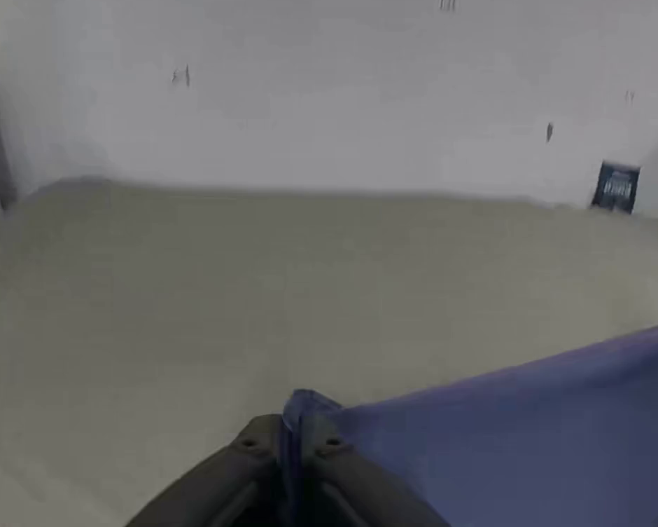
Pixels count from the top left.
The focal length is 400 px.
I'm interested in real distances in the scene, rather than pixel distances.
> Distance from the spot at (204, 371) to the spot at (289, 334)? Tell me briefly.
Looks like 12.3 cm.
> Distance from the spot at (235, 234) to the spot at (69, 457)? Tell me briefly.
Looks like 50.4 cm.
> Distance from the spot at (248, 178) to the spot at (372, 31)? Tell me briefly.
Looks like 48.8 cm.
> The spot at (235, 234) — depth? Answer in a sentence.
It's 74.4 cm away.
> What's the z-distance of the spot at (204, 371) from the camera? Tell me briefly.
Approximately 44.7 cm.
